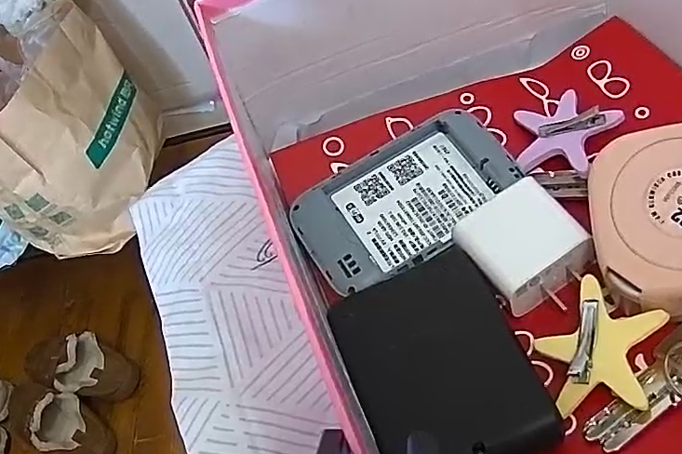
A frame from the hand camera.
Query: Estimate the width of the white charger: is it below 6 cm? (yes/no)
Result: Yes.
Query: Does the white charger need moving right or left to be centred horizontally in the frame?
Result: Left.
